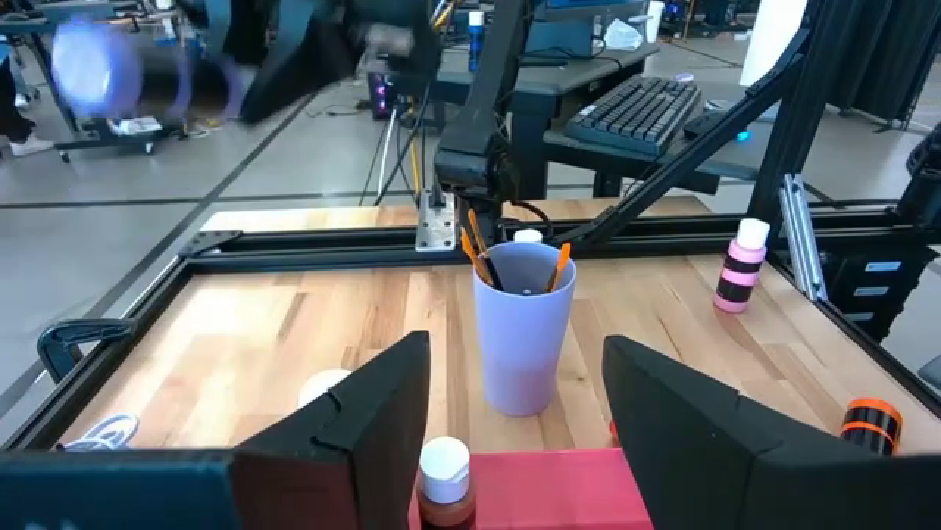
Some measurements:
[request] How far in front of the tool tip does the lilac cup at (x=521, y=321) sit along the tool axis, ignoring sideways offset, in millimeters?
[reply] 210 mm
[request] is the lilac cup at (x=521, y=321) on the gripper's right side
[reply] yes
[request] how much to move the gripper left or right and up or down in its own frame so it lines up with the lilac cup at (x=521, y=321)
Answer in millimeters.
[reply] right 22 mm / down 95 mm
